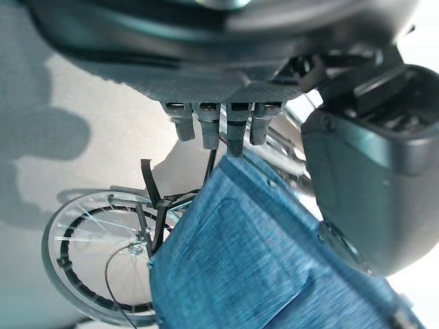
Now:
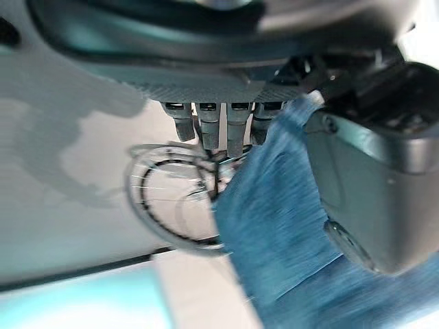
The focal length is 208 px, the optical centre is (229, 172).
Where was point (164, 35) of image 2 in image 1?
on the gripper
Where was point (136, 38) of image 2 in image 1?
on the gripper
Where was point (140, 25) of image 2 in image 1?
on the gripper
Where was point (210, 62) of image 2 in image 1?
on the gripper
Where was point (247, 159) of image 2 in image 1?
[191, 205]
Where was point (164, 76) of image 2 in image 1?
on the gripper
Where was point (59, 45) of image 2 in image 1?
on the gripper
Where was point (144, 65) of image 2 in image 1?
on the gripper
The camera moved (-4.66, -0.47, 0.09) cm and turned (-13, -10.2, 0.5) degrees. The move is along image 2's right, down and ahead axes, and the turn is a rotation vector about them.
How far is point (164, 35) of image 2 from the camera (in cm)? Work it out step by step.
Match in image 1: it moves with the camera, so can't triangulate
Estimated depth: about 4.4 cm
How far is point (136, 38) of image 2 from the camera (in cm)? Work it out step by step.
Match in image 1: it moves with the camera, so can't triangulate
Estimated depth: about 4.5 cm
